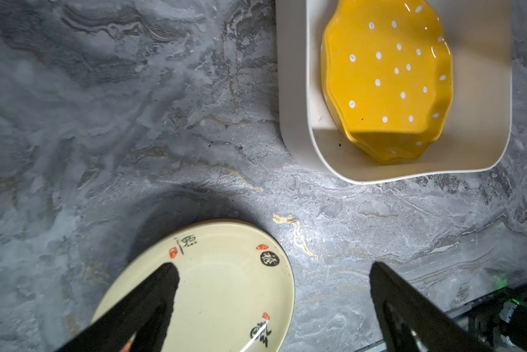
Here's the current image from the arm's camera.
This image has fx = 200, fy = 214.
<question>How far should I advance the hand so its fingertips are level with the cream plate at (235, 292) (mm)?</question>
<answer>It's 57 millimeters.</answer>
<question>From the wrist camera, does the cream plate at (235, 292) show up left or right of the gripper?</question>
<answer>I'd say left.</answer>
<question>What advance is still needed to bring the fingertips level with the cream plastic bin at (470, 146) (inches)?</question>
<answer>About 6 inches along the axis.</answer>
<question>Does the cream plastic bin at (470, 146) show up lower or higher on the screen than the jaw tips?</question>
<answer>In the camera image, the cream plastic bin at (470, 146) appears higher than the jaw tips.</answer>
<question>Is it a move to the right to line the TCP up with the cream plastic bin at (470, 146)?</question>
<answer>yep</answer>
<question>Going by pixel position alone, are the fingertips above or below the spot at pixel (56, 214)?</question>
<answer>In the picture, the fingertips are below the spot at pixel (56, 214).</answer>
